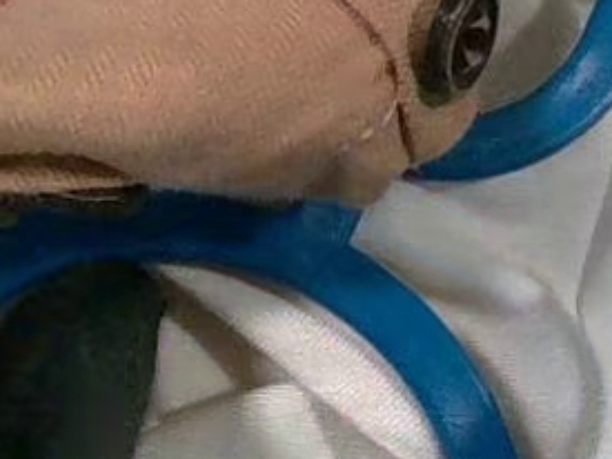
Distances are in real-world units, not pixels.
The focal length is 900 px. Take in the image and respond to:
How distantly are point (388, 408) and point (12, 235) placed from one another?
0.048 metres

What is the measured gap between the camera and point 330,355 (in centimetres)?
10.8

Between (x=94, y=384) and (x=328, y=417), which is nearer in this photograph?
(x=94, y=384)

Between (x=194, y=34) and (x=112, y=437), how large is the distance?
0.039 m

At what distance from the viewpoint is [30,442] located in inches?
2.80

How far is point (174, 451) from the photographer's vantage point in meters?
0.115

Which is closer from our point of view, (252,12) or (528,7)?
(252,12)

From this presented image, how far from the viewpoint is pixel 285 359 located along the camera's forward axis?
0.108m

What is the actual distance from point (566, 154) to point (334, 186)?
4.3cm

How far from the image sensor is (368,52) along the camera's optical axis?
78 mm

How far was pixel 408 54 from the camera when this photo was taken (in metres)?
0.080

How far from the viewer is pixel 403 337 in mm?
108

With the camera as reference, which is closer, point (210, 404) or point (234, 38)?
point (234, 38)

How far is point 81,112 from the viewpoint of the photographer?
0.230ft

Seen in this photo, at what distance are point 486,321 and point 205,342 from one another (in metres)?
0.036

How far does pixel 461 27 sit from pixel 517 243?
43mm

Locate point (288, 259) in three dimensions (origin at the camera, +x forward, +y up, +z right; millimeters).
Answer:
(105, -3, -2)

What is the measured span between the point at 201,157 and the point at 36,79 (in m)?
0.014

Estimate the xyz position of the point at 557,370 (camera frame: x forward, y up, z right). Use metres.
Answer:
(0.116, -0.018, 0.033)

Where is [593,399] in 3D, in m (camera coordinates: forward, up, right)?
(0.121, -0.023, 0.039)

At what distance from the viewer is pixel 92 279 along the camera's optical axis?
0.093 meters
